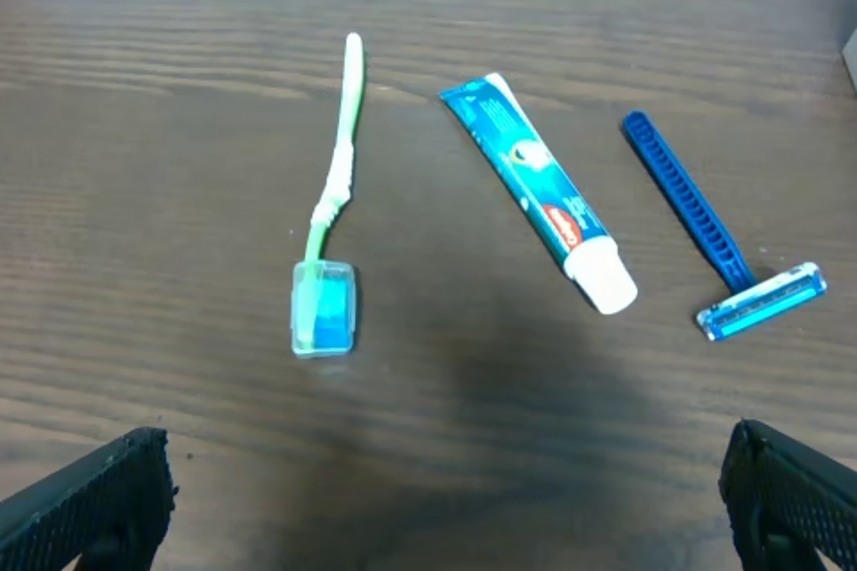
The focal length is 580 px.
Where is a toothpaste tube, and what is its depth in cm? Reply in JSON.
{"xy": [479, 100], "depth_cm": 27.2}
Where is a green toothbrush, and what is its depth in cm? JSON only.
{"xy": [325, 277], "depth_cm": 21.7}
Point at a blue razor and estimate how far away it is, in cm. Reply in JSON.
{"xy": [765, 300], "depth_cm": 21.4}
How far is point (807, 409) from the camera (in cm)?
20.2
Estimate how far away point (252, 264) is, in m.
0.242
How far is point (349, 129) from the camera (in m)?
0.283
